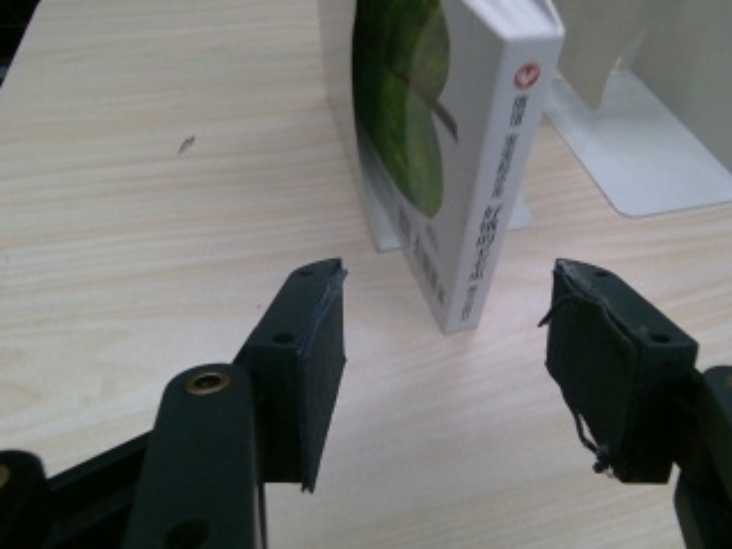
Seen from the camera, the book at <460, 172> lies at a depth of 15.1 centimetres.
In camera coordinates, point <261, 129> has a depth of 30.0 centimetres.
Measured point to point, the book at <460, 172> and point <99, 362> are 15.9 centimetres apart.
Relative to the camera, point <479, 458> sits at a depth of 17.8 centimetres.
